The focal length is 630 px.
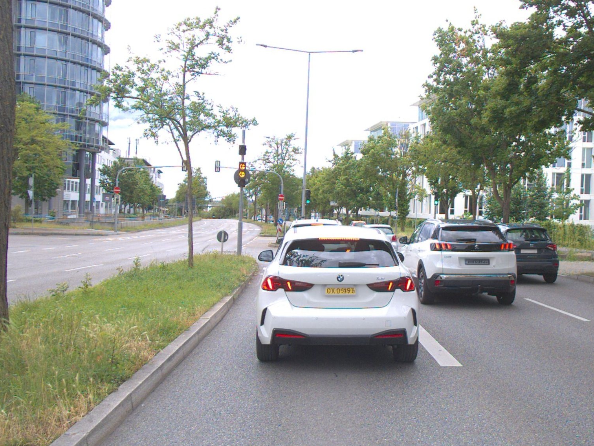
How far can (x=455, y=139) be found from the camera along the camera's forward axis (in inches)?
1256

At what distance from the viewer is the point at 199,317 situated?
9228mm

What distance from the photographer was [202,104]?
15.2 metres

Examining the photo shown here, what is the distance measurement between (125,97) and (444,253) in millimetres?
9048

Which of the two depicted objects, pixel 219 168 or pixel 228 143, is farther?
pixel 219 168

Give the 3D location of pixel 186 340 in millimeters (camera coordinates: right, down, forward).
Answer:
(-1281, 1298, 7441)

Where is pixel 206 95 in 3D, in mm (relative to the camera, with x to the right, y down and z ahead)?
(-2241, -2995, 15834)

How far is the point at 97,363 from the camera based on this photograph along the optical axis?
5597 millimetres

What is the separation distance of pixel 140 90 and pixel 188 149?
6.56 feet

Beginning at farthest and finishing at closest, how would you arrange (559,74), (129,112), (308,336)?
1. (559,74)
2. (129,112)
3. (308,336)

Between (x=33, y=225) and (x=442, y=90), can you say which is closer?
(x=442, y=90)

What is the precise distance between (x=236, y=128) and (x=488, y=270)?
7812 mm

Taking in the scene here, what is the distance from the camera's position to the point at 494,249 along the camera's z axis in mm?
10841

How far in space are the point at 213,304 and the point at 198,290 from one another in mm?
1732

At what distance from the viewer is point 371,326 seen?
6421 millimetres

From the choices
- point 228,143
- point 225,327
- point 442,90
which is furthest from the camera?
point 442,90

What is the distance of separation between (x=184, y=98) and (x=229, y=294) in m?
5.76

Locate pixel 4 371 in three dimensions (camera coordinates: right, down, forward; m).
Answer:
(-2.38, 1.15, 5.31)

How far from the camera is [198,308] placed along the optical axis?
9526 mm

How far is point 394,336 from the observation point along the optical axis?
21.2 feet

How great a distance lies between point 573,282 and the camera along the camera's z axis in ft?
54.8

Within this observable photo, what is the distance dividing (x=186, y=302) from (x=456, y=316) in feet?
14.6
